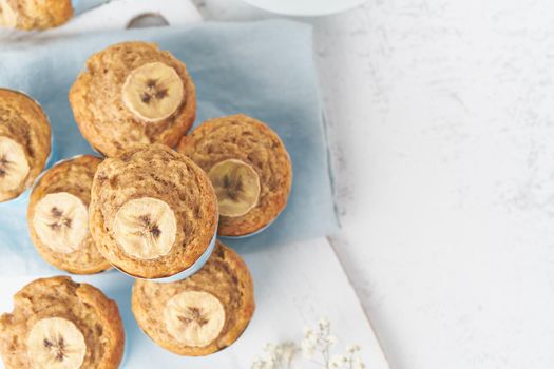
**Question:** Looking at the banana muffin at pixel <152, 211>, how wide is it? Measure in mm. Just the number.
**Answer:** 68

**Question:** Give your best guess for how wide the banana slice at pixel <146, 228> is. Measure in mm. Just the number.
**Answer:** 33

**Question:** How far from the camera would you say the banana slice at pixel <146, 228> is? Measure in mm. Just the number.
**Answer:** 509

